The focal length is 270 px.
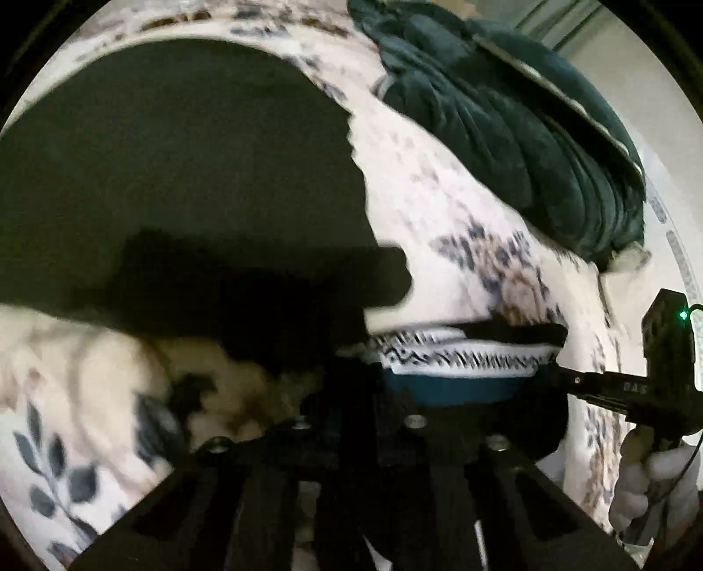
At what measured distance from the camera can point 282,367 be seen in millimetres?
131

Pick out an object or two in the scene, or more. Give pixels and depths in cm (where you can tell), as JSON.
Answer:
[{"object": "floral bedspread", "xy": [440, 198], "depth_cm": 25.9}, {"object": "folded black garment", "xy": [175, 175]}, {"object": "dark green quilt", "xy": [527, 131], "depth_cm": 25.7}]

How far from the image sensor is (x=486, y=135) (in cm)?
27.5

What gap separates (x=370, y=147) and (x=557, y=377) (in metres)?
0.271

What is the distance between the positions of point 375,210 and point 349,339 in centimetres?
11.7

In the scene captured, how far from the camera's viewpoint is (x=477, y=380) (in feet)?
0.500

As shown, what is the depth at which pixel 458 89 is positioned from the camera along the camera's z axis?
28.5 centimetres

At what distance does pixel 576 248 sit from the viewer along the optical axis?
32.0 cm

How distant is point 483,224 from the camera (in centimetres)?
27.4

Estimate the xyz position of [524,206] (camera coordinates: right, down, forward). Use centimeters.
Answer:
(23.5, -11.7, 30.7)

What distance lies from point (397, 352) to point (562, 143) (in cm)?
37.0

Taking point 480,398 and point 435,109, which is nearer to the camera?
point 480,398

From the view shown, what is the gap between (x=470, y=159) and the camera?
0.296 m

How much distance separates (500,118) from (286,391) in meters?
0.388

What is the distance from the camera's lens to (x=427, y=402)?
142mm

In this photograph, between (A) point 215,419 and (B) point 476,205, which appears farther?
(B) point 476,205

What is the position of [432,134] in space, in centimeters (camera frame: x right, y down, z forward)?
(10.0, -20.3, 29.7)

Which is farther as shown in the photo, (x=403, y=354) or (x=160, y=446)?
(x=403, y=354)
